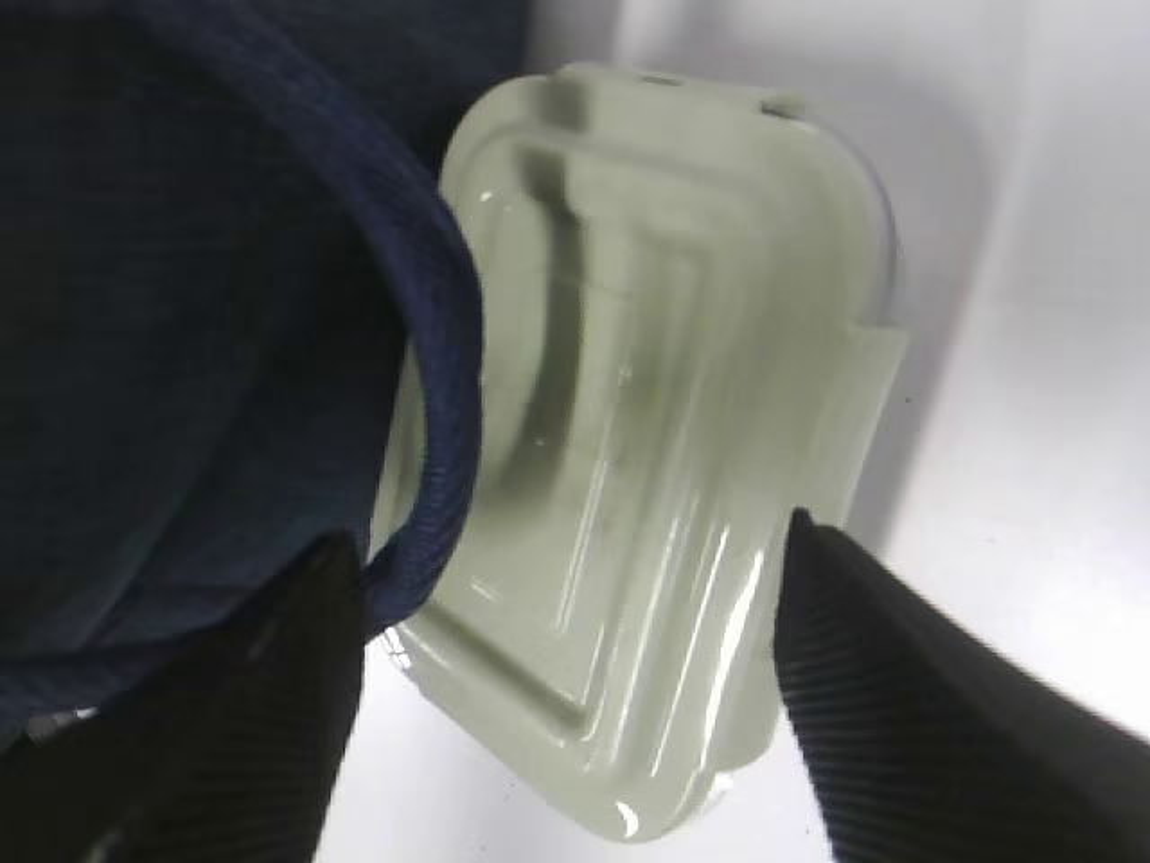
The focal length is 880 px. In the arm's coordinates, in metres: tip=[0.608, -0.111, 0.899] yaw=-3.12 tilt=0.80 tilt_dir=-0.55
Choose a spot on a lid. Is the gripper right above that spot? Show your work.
Lid: at (665, 466)
Going straight down, the gripper lands at: (744, 534)
Error right in the image ≈ -0.016 m
Error up in the image ≈ 0.011 m
Image right, in the arm's axes = (cos(yaw), sin(yaw)) = (cos(-3.12), sin(-3.12)) = (-1.000, -0.022)
Image up, in the arm's axes = (-sin(yaw), cos(yaw)) = (0.022, -1.000)
Move = error right × image right + error up × image up = -0.016 × (-1.000, -0.022) + 0.011 × (0.022, -1.000) = (0.016, -0.011) m
New position = tip + move = (0.608, -0.111) + (0.016, -0.011) = (0.624, -0.122) m
Distance to move = √(0.016² + (-0.011)²) = 0.019 m
Lined up (within 0.02 m)? 0.019 < 0.02, so yes
